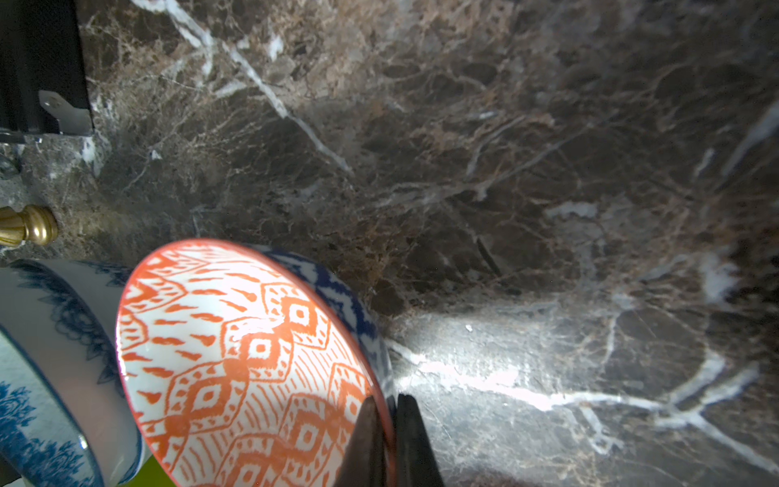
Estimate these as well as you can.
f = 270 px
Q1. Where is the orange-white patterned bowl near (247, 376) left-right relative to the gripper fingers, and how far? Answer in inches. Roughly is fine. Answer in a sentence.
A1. Seen from the wrist camera, the orange-white patterned bowl near (247, 376) is offset from the fingertips by 3 in to the left.

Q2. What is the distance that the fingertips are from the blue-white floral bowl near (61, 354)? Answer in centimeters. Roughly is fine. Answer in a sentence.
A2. From the end effector fingertips to the blue-white floral bowl near (61, 354) it is 12 cm.

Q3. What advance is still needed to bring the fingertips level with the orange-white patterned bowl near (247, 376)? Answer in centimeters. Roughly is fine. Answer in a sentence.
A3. For the fingertips to be even with the orange-white patterned bowl near (247, 376), the arm must advance 4 cm.

